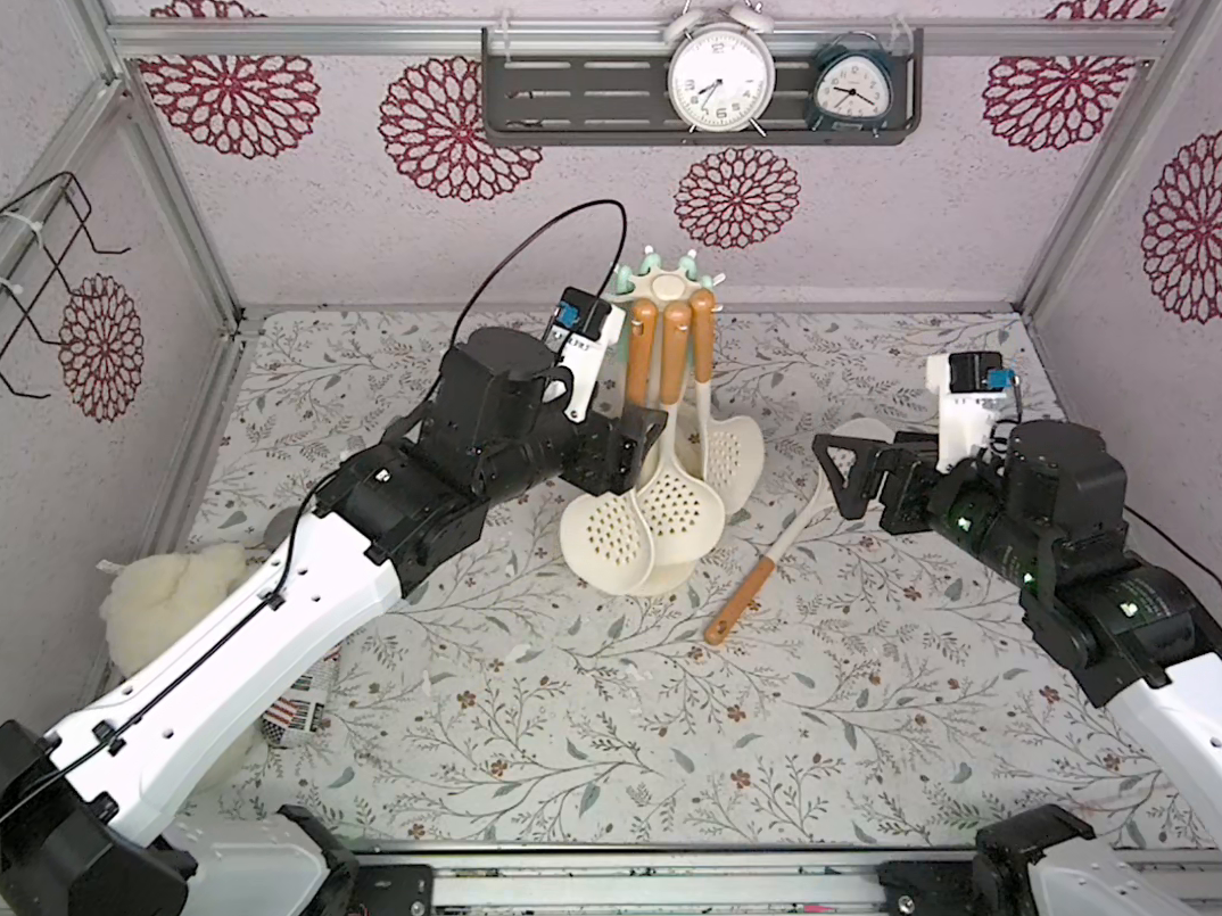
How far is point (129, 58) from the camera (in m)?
0.953
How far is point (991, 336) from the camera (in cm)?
120.9
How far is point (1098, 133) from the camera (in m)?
1.066
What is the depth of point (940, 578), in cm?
96.9
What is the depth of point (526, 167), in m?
1.109
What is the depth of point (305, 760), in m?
0.843
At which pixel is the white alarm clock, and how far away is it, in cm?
(723, 71), 88.9 cm
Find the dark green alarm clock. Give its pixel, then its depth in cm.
(855, 89), 91.5 cm
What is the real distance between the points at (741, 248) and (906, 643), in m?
0.577
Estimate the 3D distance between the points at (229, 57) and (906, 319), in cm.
95.8
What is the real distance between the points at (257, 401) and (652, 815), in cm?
71.9
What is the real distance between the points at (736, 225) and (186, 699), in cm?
94.4
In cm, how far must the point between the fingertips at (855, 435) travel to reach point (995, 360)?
14.2
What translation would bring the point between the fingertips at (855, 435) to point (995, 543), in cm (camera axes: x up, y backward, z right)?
-6.8, 14.4, 5.3
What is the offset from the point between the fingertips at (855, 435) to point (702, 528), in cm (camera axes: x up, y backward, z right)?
-10.6, -15.4, -11.2
